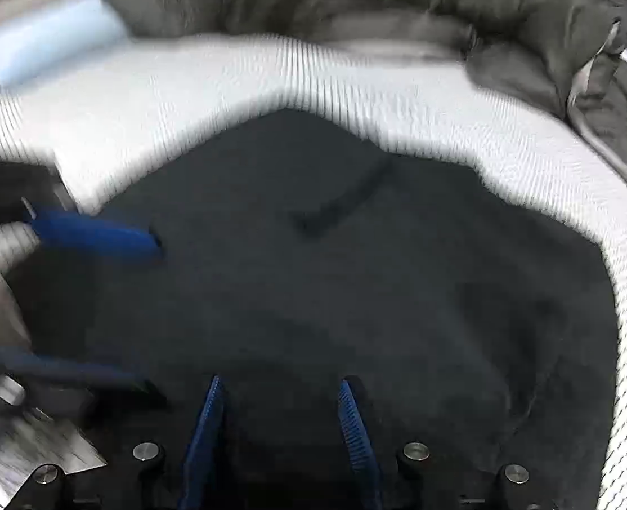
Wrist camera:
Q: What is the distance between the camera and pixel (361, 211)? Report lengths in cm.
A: ~19.3 centimetres
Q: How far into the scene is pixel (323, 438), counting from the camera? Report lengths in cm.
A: ~11.0 centimetres
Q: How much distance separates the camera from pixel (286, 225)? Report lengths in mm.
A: ~182 millimetres
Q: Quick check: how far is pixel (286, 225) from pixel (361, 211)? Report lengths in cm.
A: ~4.4 centimetres
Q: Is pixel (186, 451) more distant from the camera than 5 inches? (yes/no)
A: No
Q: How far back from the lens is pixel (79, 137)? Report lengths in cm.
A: ~28.6 centimetres
